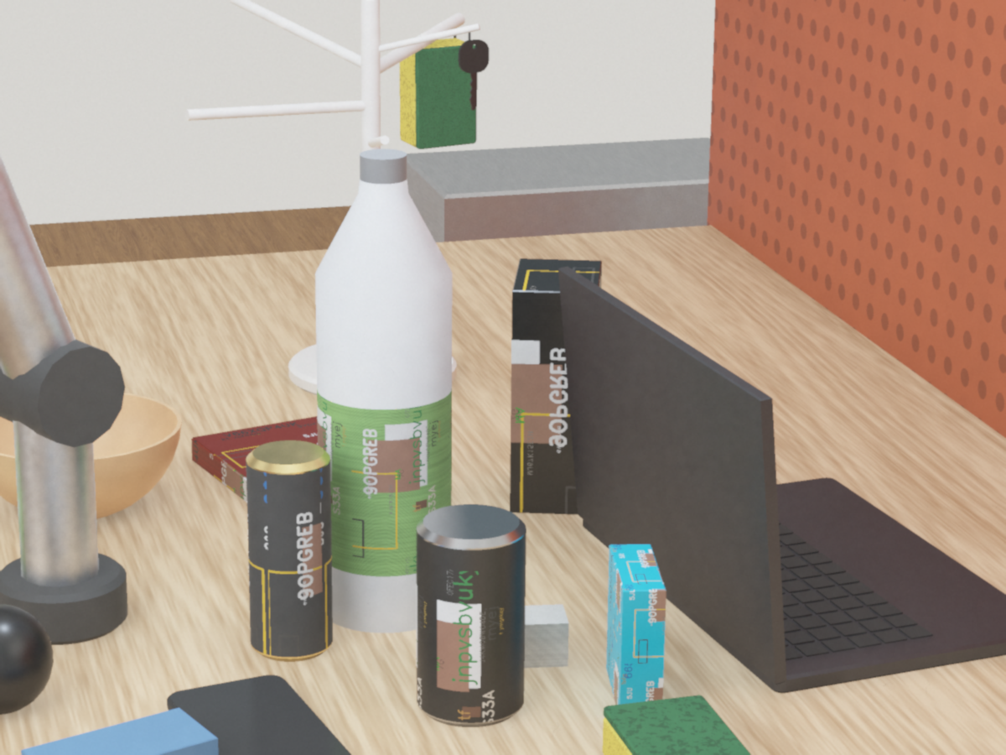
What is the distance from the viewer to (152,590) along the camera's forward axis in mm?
1710

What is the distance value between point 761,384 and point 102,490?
62.5cm

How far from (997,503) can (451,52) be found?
0.626m

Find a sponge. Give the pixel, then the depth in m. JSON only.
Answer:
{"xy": [436, 98], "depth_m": 2.169}

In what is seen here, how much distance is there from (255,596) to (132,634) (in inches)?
3.96

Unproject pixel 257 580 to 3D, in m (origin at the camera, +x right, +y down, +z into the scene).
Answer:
(-0.155, 0.128, 1.589)

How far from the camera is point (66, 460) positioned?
5.256 ft

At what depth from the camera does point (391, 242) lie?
158.0 cm

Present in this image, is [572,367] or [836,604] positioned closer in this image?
[836,604]

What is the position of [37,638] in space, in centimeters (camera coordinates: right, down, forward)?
(-28.0, 15.7, 150.8)

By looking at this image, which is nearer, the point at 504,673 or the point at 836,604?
the point at 504,673

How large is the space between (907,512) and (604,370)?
291 mm

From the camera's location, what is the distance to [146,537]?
180.2 cm

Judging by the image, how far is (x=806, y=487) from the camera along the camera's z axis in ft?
6.157

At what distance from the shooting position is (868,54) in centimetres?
222.8

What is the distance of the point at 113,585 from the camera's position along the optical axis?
1634 millimetres

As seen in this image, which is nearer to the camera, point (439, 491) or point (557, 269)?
point (439, 491)

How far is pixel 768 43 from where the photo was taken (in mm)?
2458

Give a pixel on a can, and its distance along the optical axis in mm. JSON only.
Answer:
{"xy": [289, 550], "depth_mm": 1574}
